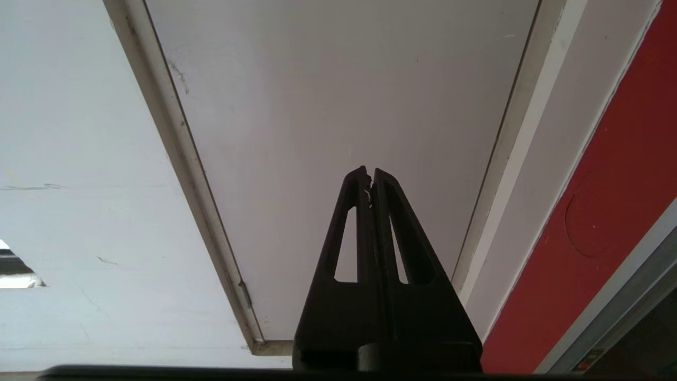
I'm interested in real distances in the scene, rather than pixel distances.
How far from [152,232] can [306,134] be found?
379 millimetres

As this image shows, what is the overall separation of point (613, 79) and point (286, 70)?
17.72 inches

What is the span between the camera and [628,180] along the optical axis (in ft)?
1.511

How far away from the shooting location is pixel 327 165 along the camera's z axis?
1.998 feet

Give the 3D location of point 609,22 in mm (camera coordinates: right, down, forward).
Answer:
(333, -211, 428)

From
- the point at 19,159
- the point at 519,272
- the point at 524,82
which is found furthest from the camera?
the point at 519,272

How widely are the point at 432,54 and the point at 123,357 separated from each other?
1.211 metres

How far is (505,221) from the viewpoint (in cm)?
65.3

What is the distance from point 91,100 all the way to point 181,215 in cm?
24.0

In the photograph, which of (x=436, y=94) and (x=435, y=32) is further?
(x=436, y=94)

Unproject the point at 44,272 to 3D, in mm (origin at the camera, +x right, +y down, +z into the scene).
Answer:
(-667, 179, 777)

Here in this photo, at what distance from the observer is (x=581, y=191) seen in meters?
0.553

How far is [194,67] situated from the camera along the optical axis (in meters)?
0.494

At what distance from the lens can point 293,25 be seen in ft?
1.505

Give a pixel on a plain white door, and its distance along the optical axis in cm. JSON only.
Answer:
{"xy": [339, 96], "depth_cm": 52.3}

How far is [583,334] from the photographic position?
56.3cm

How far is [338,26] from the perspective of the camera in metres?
0.460

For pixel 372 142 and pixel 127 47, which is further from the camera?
pixel 372 142
